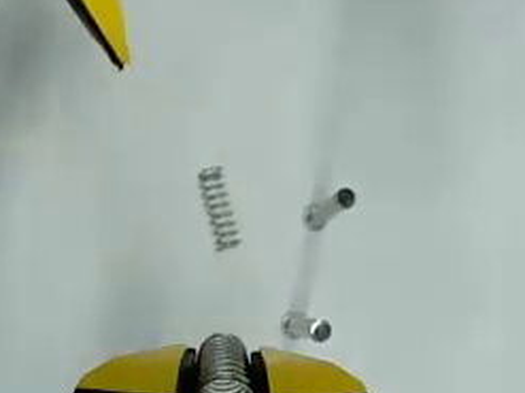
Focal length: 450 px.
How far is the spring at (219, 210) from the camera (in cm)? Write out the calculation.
Actual span ≈ 5.3 cm
Opposite edges: (207, 168), (230, 247)
Span in pixels = √((230 - 207)² + (247 - 168)²) = 82 px
Depth = focal length · actual span / span in pixels = 450 · 5.3 / 82 = 29.1 cm
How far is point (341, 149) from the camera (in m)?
0.306
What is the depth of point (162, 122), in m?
0.302
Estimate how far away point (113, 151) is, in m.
0.293
